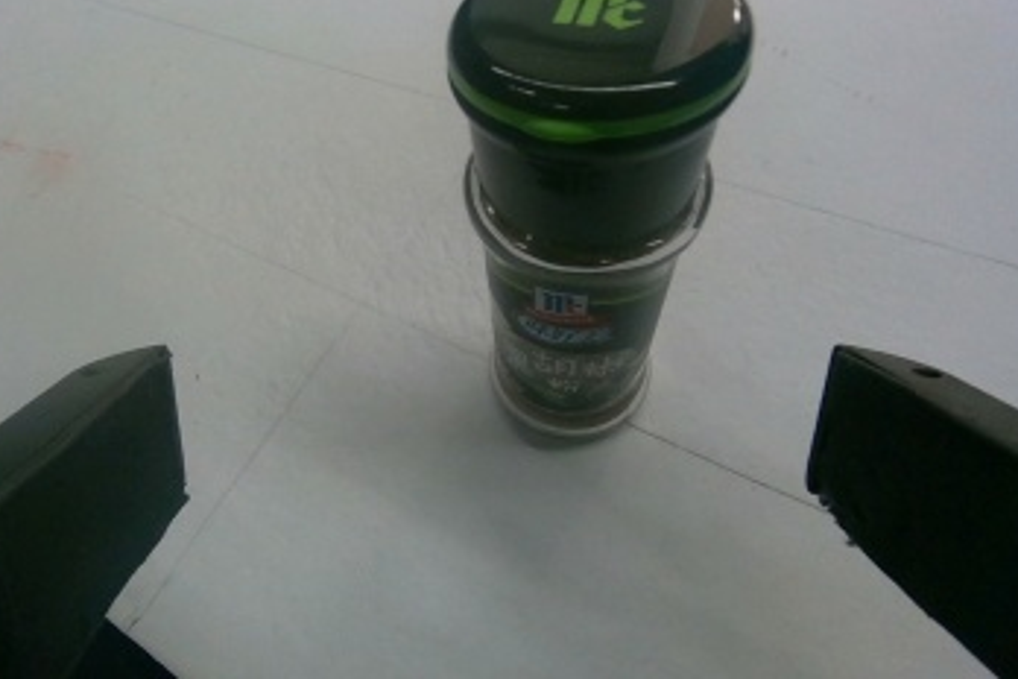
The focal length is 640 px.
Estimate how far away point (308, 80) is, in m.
0.263
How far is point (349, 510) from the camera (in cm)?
16.9
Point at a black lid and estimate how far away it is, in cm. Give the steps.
Position in the image: (589, 59)
Edge pixels: (451, 59), (747, 59)
Apparent size = 747 - 451 = 296 px
Physical size ~ 3.8 cm
Depth = focal length * physical size / apparent size = 640 * 3.8 / 296 = 8.2 cm
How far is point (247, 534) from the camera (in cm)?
16.9
